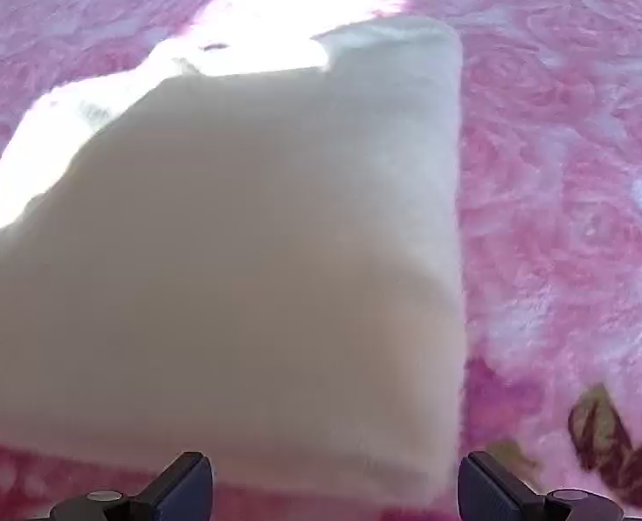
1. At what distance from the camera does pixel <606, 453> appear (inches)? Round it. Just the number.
9
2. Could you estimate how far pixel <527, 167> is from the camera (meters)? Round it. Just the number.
0.33
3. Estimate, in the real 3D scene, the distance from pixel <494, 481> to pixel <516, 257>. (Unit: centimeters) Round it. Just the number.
20
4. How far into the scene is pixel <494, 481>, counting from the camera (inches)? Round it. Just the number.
4
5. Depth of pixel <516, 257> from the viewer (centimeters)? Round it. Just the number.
29
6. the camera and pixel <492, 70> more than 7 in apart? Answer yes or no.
Yes
